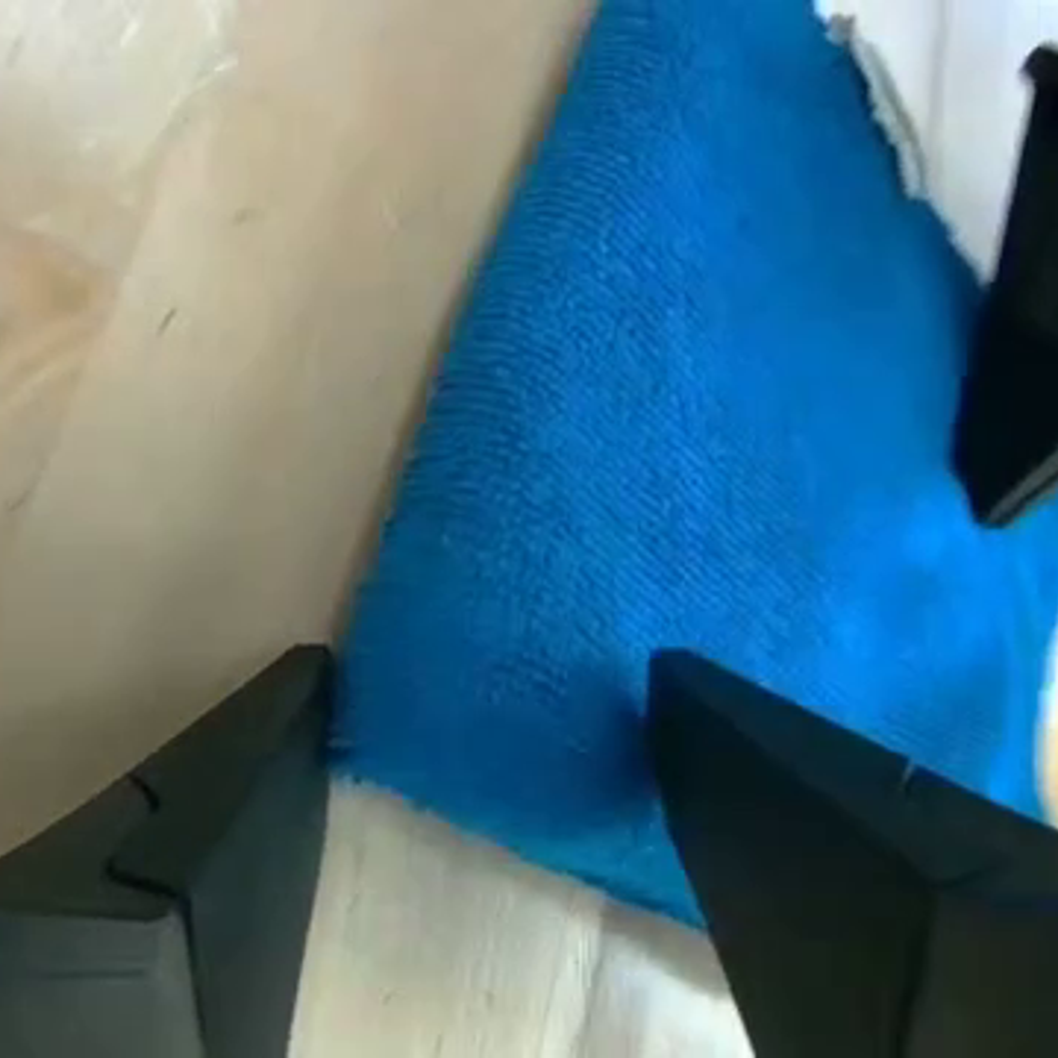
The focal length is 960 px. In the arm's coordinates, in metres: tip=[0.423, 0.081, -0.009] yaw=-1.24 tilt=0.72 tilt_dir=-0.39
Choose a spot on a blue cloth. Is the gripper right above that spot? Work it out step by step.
Blue cloth: at (677, 483)
Where the gripper would land: (498, 690)
Error right in the picture ≈ 0.031 m
Error up in the picture ≈ 0.028 m
Picture right, in the arm's axes = (cos(yaw), sin(yaw)) = (cos(-1.24), sin(-1.24)) = (0.325, -0.946)
Picture up, in the arm's axes = (-sin(yaw), cos(yaw)) = (0.946, 0.325)
Move = error right * picture right + error up * picture up = 0.031 * (0.325, -0.946) + 0.028 * (0.946, 0.325) = (0.037, -0.020) m
Target = tip + move = (0.423, 0.081) + (0.037, -0.020) = (0.460, 0.061) m
Distance to move = sqrt(0.037^2 + (-0.020)^2) = 0.042 m
Lined up (within 0.02 m)? 0.042 >= 0.02, so no
